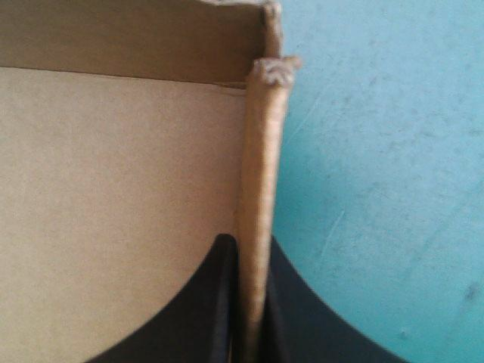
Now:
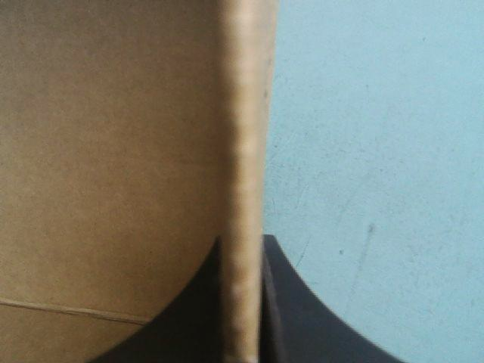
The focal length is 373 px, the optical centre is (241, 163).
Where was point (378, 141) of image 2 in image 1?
out of view
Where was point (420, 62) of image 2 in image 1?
out of view
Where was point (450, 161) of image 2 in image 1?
out of view
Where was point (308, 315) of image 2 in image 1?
on the gripper
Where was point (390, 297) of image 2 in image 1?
out of view
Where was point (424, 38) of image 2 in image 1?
out of view
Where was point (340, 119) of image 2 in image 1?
[420, 35]
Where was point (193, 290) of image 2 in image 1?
on the gripper
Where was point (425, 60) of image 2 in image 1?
out of view
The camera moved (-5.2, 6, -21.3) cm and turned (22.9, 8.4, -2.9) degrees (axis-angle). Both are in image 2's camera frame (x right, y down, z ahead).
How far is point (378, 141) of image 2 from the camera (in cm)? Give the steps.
Match in image 1: out of view, so can't triangulate
Depth by eye ≈ 37.5 cm
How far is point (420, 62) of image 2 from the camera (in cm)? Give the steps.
Match in image 1: out of view, so can't triangulate
Depth by eye ≈ 39.7 cm
